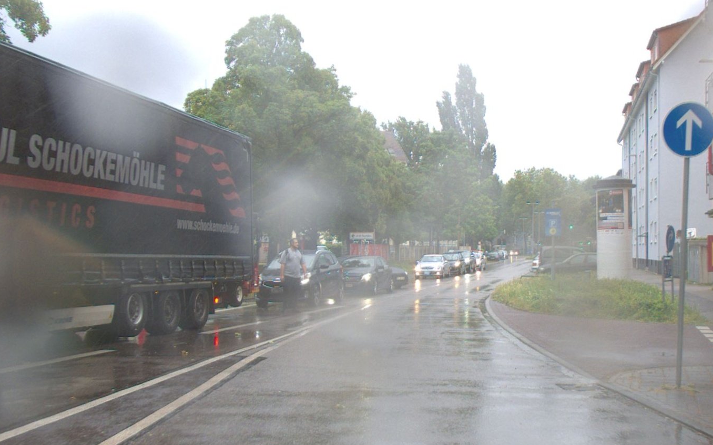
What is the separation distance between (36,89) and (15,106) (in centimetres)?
54

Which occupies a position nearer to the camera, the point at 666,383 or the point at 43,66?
the point at 666,383

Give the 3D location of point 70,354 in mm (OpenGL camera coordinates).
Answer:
(-4050, -1787, -12257)

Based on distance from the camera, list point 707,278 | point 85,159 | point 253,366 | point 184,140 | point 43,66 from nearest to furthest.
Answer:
1. point 253,366
2. point 43,66
3. point 85,159
4. point 184,140
5. point 707,278

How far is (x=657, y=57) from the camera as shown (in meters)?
9.49

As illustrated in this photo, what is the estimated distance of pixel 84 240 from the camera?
42.9 feet

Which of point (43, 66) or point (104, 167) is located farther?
point (104, 167)

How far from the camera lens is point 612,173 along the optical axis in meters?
9.68

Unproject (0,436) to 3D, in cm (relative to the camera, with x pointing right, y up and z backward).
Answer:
(-267, -154, -650)

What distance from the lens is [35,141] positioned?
1222 cm

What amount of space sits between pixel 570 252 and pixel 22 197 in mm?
7304

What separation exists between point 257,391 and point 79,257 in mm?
5490

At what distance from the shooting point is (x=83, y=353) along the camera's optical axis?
1243cm

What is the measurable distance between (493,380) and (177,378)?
12.3ft

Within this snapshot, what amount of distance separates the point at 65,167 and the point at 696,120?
8819mm

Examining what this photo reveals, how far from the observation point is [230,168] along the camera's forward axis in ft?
61.6

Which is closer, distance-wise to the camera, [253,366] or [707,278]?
[253,366]

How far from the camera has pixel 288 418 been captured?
7549 mm

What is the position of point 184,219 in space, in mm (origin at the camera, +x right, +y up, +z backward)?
(-3287, 46, -16508)

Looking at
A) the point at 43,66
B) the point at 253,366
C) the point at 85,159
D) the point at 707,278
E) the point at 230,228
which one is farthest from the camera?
the point at 707,278

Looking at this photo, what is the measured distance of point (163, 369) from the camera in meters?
10.7

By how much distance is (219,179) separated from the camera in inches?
716

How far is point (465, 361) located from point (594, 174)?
11.6 feet
